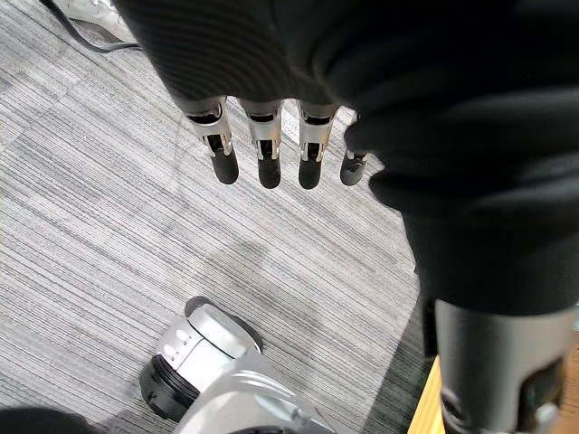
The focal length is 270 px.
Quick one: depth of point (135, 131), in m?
0.561 m
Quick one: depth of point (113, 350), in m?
0.483 m
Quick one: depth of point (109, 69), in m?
0.567 m
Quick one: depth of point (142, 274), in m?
0.519 m
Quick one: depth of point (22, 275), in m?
0.460 m
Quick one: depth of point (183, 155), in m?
0.584 m
